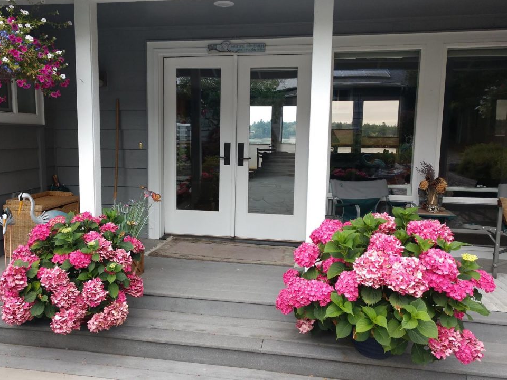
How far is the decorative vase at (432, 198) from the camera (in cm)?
351.2
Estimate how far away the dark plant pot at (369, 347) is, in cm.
209.4
